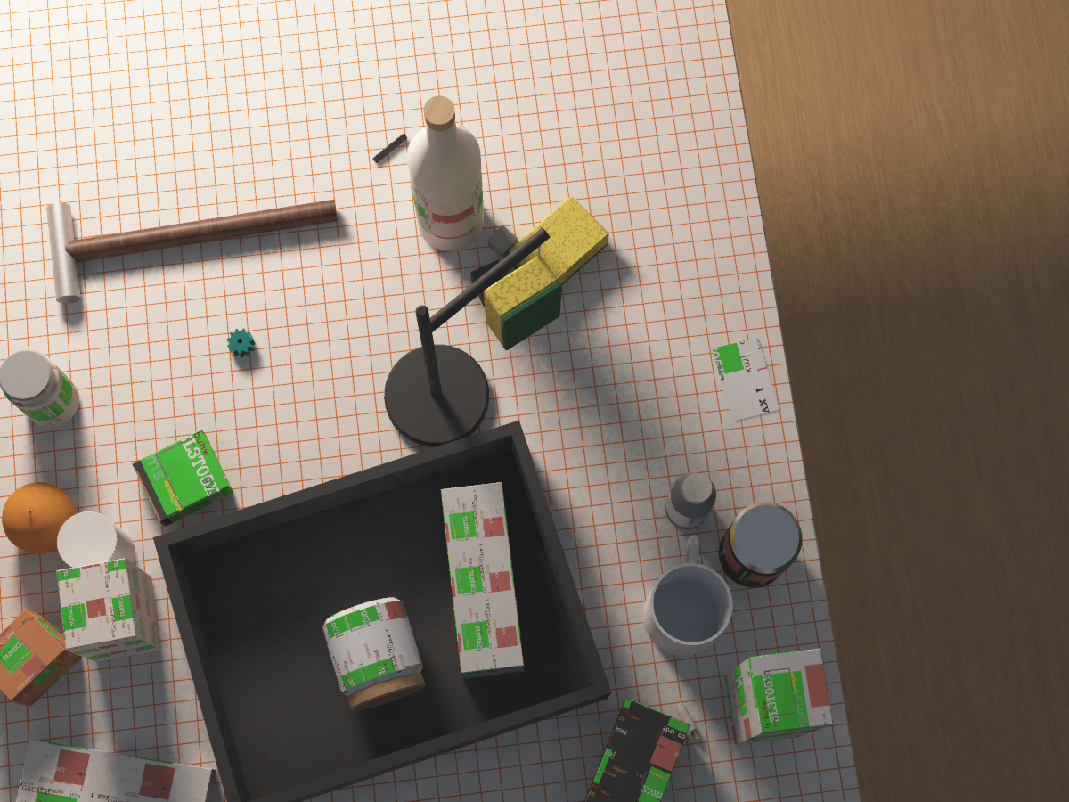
Euclidean distance the spot at pixel (437,667) to the box at (183,478) - 0.3 m
the box at (183,478) depth estimate - 1.8 m
lens-to-spot at pixel (887,509) distance - 2.6 m
the cube at (502,241) depth estimate - 1.9 m
